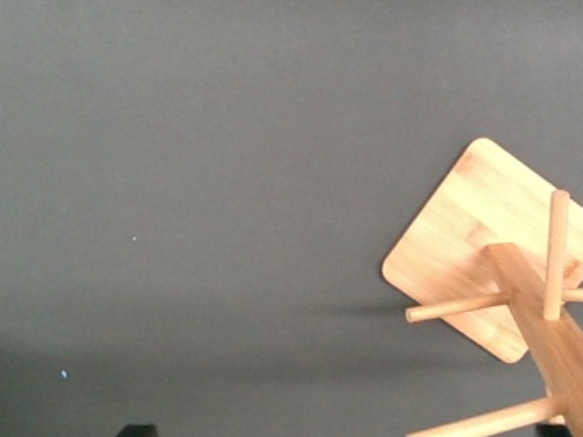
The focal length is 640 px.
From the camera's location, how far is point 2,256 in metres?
0.67

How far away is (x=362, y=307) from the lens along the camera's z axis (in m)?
0.61

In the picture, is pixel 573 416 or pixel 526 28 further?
pixel 526 28

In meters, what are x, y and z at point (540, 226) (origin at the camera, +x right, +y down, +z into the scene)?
(0.229, 0.008, 0.564)

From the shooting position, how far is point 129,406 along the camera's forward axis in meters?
0.67

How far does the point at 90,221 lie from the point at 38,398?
0.19 m

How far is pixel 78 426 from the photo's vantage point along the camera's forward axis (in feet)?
2.23

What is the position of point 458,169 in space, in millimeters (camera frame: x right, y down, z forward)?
(152, -45, 568)

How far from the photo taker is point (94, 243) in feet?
2.12

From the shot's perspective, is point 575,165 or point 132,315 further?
point 132,315

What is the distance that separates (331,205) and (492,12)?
229 mm

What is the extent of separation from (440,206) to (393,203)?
0.04 meters

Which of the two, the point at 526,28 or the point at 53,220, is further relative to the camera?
the point at 53,220

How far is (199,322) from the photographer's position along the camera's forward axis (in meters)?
0.64

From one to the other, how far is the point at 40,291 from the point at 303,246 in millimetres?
265

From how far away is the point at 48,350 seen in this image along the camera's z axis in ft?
2.21

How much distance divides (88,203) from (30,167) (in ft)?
0.21

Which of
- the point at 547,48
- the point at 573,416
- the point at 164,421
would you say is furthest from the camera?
the point at 164,421

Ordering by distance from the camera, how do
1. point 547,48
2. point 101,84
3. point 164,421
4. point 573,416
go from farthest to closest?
point 164,421, point 101,84, point 547,48, point 573,416

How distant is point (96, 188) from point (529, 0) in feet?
1.44

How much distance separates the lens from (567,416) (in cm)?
28.5

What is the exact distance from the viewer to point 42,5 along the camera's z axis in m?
0.62

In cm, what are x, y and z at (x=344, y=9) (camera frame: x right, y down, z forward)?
(4.8, -18.9, 57.5)
